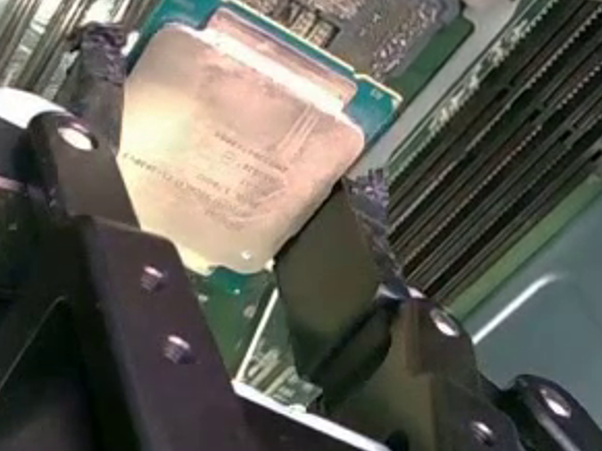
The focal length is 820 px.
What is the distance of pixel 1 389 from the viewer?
0.295 feet

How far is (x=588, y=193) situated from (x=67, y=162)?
0.16 metres

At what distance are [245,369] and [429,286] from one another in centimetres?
6.0

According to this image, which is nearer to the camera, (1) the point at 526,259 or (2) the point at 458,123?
(2) the point at 458,123

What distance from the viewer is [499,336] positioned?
234 millimetres

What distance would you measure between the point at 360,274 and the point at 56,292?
0.06 meters

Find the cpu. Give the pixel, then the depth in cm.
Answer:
(238, 143), 14.3 cm

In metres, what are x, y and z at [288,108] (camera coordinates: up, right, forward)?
(0.020, -0.002, 0.140)

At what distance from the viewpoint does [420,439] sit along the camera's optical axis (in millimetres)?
96

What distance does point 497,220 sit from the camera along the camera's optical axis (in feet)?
0.73

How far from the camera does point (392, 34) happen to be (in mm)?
191

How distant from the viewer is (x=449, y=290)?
23.6cm

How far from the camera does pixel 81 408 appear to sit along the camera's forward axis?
0.07 m

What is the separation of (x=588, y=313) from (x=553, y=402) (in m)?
0.10

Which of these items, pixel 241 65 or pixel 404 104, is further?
pixel 404 104

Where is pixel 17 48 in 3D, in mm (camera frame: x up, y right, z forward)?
(41, -65, 182)

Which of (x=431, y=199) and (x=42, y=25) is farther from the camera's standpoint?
(x=431, y=199)

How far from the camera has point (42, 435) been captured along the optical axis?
0.07 m
